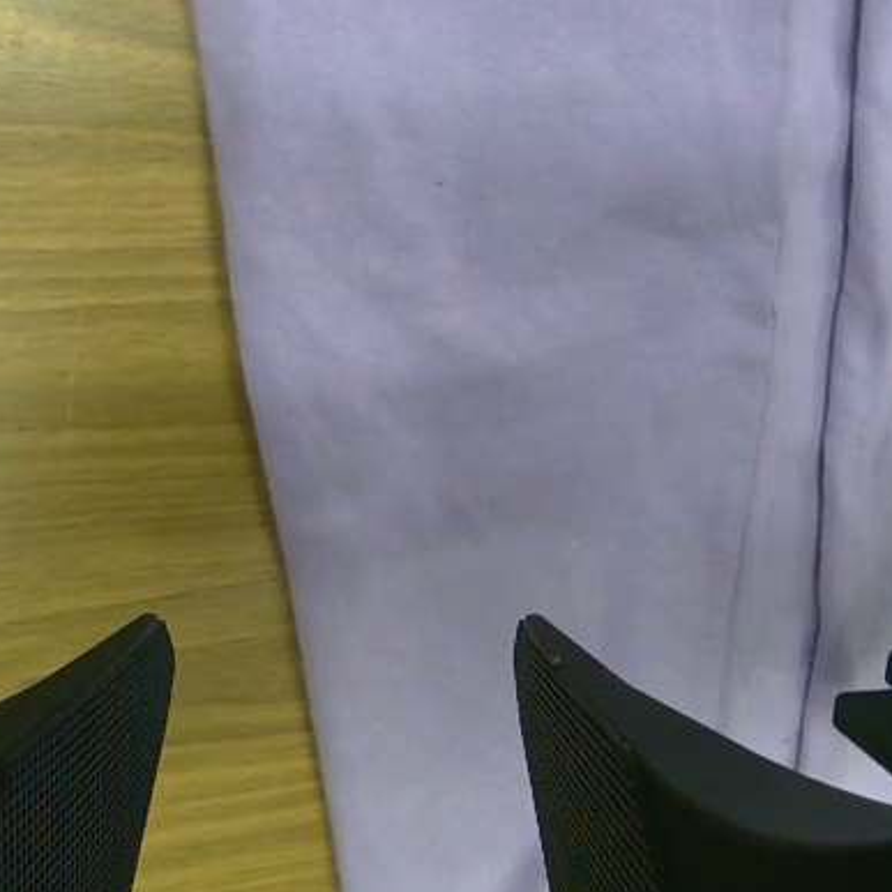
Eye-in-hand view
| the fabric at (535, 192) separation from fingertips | 94 millimeters |
